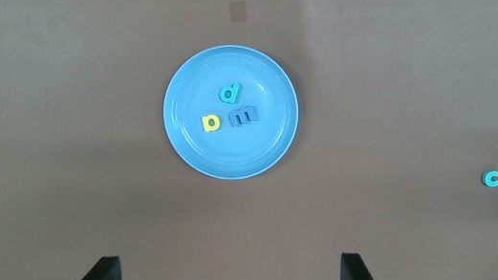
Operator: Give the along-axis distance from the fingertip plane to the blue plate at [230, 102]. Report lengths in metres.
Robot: 0.399
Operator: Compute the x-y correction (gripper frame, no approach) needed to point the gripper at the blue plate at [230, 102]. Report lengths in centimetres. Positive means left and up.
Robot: [2.8, 5.6]
